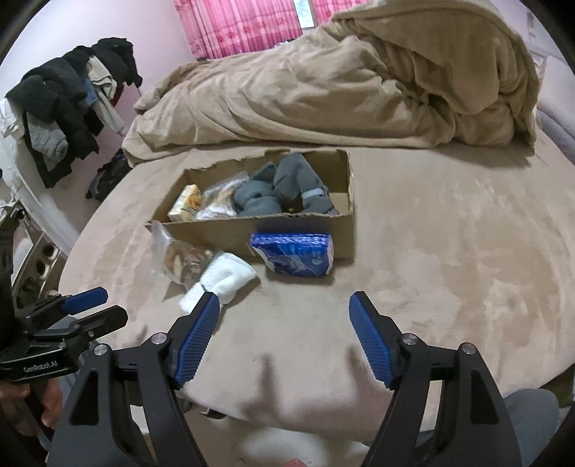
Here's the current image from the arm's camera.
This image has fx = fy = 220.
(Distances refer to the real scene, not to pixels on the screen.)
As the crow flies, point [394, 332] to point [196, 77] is 0.776 m.
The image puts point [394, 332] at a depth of 0.076 m.
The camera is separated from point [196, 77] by 0.528 m.
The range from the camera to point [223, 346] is 0.206 m.
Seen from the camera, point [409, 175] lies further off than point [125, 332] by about 0.078 m.
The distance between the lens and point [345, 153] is 0.255 m.
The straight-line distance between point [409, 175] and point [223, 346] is 0.359 m.
